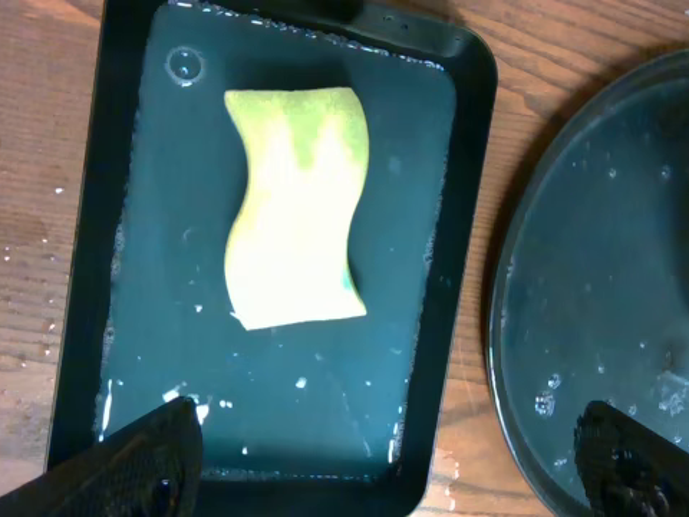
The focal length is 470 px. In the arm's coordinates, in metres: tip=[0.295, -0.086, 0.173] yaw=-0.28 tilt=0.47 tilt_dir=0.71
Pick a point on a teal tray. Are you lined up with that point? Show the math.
Teal tray: at (142, 331)
Where the gripper would land: (308, 305)
Error right in the image: about -0.085 m
Error up in the image: about -0.016 m
Image right, in the arm's axes = (cos(yaw), sin(yaw)) = (cos(-0.28), sin(-0.28)) = (0.961, -0.276)
Image up, in the arm's axes = (-sin(yaw), cos(yaw)) = (0.276, 0.961)
Move = error right * image right + error up * image up = -0.085 * (0.961, -0.276) + (-0.016) * (0.276, 0.961) = (-0.086, 0.008) m
Target = tip + move = (0.295, -0.086) + (-0.086, 0.008) = (0.209, -0.078) m
Distance to move = sqrt((-0.086)^2 + 0.008^2) = 0.086 m
Lined up (within 0.02 m)? 0.086 >= 0.02, so no
